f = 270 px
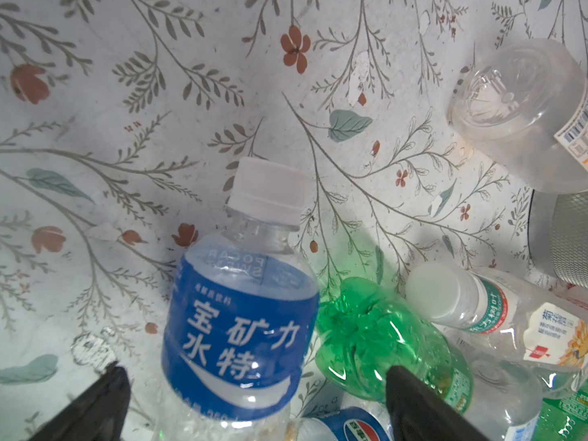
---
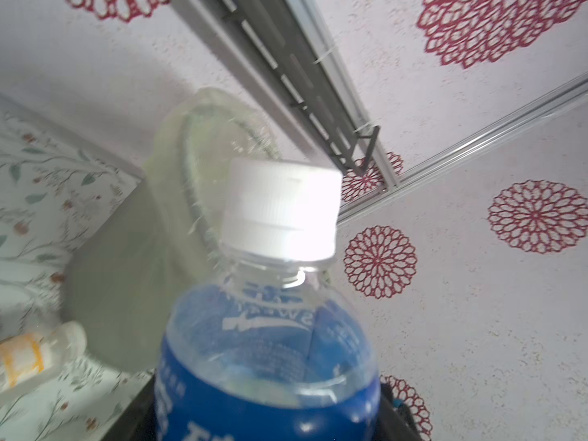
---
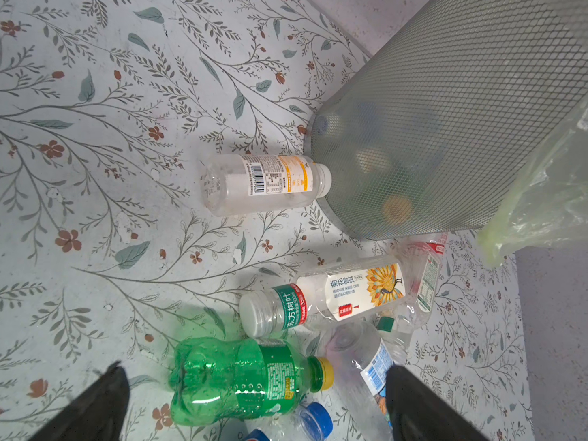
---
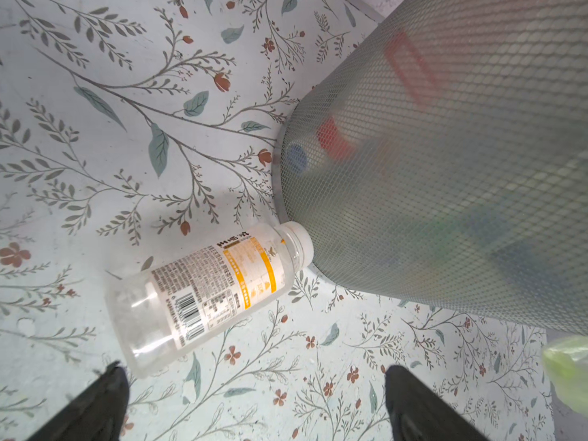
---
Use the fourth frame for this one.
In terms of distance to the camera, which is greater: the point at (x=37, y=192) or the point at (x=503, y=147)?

point at (x=37, y=192)

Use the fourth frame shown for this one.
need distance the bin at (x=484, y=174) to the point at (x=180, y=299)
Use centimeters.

16.5

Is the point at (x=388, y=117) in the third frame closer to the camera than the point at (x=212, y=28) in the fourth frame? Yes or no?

no

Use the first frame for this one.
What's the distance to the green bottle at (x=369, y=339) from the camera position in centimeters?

14.9

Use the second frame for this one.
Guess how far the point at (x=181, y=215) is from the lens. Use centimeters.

20.1

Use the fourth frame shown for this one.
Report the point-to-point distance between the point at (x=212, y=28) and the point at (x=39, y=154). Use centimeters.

17.8

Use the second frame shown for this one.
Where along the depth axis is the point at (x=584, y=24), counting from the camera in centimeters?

59.2

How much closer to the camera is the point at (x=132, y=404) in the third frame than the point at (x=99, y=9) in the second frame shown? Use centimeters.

13.7

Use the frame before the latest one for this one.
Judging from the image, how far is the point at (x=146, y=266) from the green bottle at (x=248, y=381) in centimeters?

13.1

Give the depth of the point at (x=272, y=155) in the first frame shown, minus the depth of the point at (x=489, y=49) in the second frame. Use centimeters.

-43.2

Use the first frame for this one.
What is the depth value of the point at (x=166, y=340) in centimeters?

10.2

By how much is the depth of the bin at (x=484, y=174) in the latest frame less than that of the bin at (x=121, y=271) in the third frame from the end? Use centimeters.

14.3

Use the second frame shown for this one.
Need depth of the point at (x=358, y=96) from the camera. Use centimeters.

55.0

